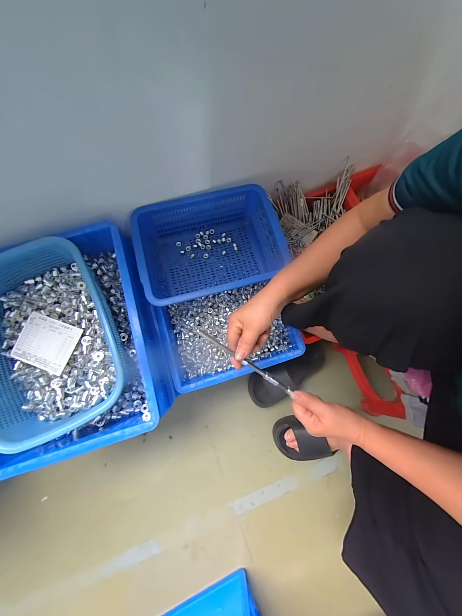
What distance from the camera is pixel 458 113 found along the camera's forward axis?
536 millimetres

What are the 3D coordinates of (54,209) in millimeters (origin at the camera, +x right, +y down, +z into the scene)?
(-424, -236, 517)

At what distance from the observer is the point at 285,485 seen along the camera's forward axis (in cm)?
62.5

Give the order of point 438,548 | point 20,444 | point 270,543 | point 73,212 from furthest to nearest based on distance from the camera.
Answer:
point 270,543
point 73,212
point 20,444
point 438,548

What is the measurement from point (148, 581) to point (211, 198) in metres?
0.999

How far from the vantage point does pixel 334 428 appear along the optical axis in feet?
1.106

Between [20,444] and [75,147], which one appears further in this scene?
[75,147]

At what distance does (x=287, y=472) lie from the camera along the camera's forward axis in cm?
63.1

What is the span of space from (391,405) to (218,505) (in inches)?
21.82

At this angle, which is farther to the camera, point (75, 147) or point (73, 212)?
point (73, 212)

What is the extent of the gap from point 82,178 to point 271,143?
0.419 m

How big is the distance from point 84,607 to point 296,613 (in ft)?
1.813

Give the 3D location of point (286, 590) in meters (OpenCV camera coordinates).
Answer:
(0.149, 0.761, 0.583)

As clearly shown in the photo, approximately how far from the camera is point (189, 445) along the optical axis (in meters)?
0.645

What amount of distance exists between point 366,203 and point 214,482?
0.776 metres

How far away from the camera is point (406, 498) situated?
31.9cm

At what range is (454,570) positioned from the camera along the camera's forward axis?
249mm

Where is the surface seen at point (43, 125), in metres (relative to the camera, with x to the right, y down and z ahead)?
(-0.336, -0.326, 0.386)

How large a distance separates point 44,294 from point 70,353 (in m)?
0.145

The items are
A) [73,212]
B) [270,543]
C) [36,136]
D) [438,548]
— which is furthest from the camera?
[270,543]

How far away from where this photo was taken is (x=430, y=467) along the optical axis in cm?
28.0

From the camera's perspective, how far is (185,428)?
0.649 meters

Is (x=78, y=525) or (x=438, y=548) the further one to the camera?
(x=78, y=525)
